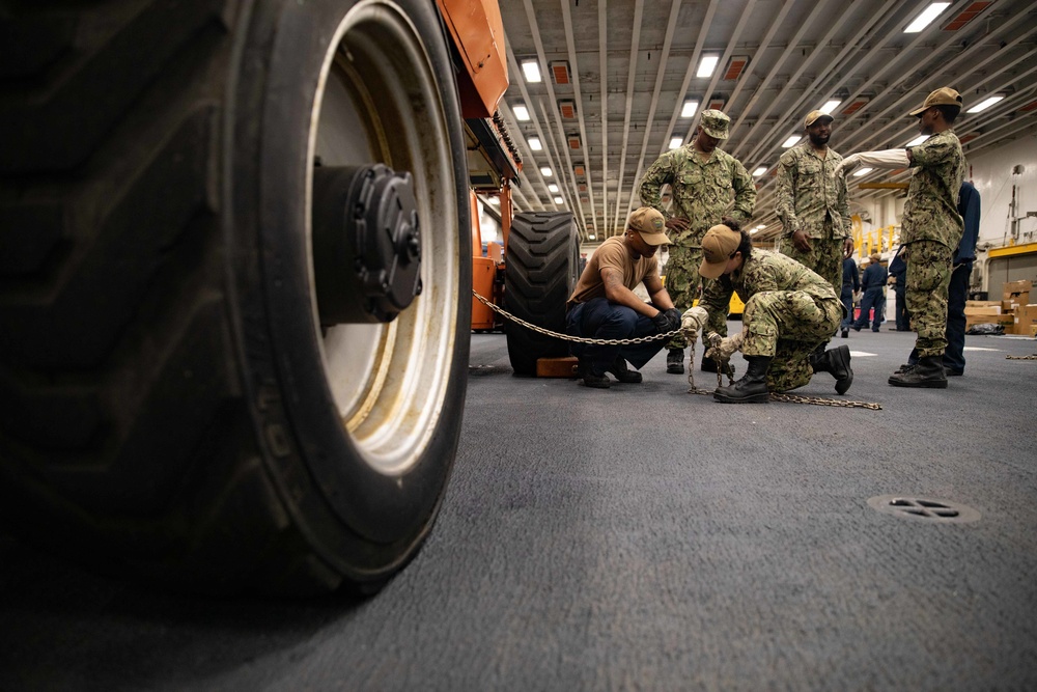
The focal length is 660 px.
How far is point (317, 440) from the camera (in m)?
1.248
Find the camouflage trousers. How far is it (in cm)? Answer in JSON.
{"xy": [927, 294], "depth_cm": 393.0}
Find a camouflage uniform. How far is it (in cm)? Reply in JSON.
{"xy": [931, 236], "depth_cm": 390.1}
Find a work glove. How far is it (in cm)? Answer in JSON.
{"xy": [876, 160], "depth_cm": 396.0}
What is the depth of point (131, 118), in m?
1.165
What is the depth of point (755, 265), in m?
3.609
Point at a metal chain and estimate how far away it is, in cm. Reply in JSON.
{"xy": [692, 363], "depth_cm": 342.3}
